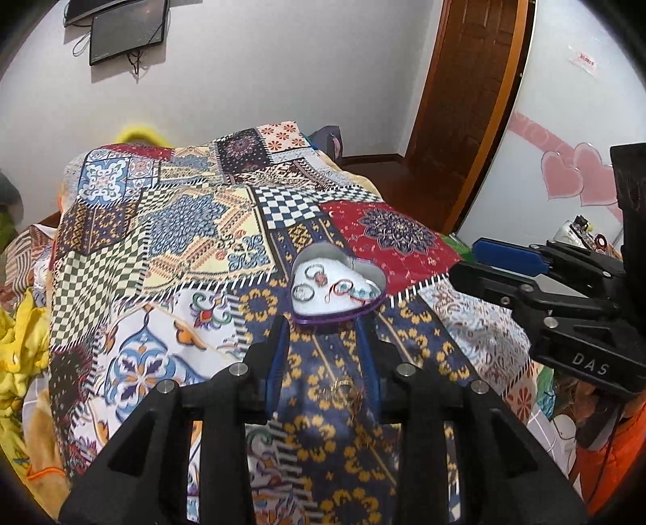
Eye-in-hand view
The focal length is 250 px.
**Question:** How far into the scene is point 128,177, counting from the camera, in mm? Digits only.
**Answer:** 413

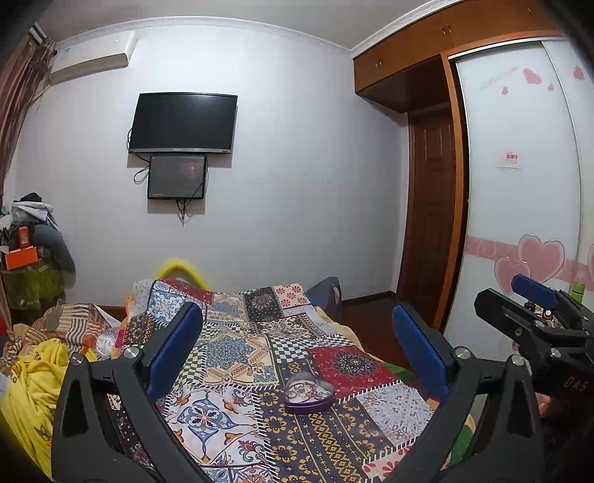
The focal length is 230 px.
**Question:** How far into the scene is point 441,230, counting from the camera, in mm? Digits only.
**Answer:** 1726

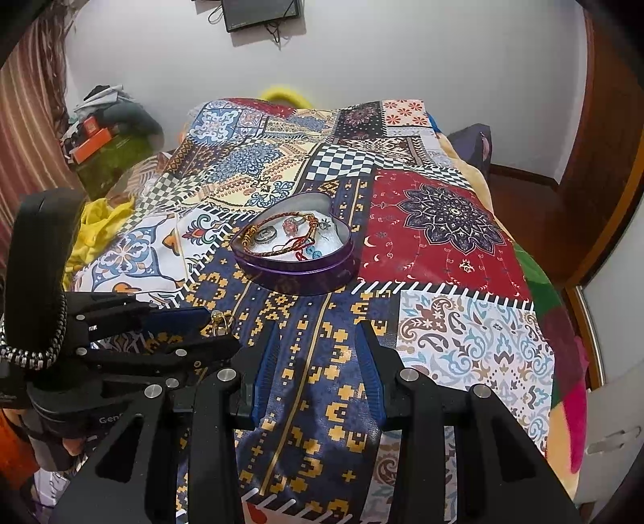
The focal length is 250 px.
**Question:** How far into the scene is point 235,188, counting from the camera, in mm? Digits only.
**Answer:** 314

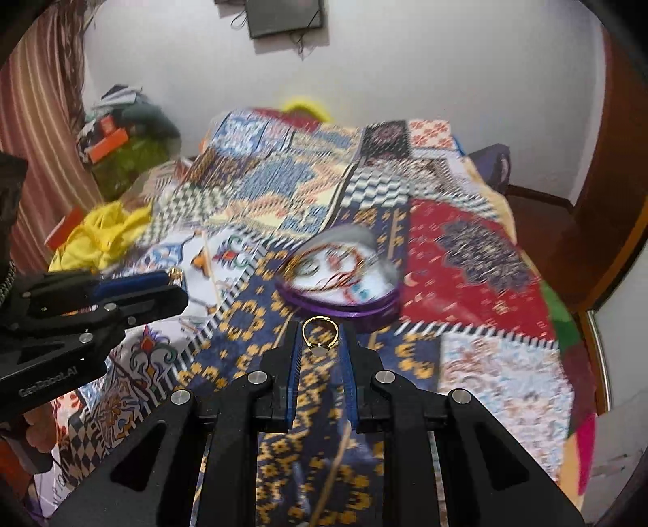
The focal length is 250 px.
**Question:** How far into the scene is point 124,356, counting from the camera, in mm? Digits only.
**Answer:** 159

